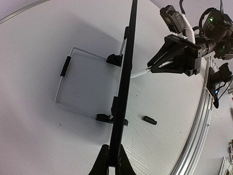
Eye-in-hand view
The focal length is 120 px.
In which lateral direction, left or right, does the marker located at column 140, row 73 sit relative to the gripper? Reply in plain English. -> In the photo, the marker located at column 140, row 73 is found to the right of the gripper.
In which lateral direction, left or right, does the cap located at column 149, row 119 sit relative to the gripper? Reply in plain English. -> In the photo, the cap located at column 149, row 119 is found to the right of the gripper.
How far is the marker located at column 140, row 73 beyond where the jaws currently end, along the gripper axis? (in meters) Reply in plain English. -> The approach depth from the fingertips to the marker located at column 140, row 73 is about 0.173 m.
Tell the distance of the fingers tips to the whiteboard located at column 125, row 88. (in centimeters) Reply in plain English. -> The gap from the gripper tips to the whiteboard located at column 125, row 88 is around 5.4 cm.
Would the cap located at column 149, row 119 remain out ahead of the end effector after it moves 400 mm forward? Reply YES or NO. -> NO
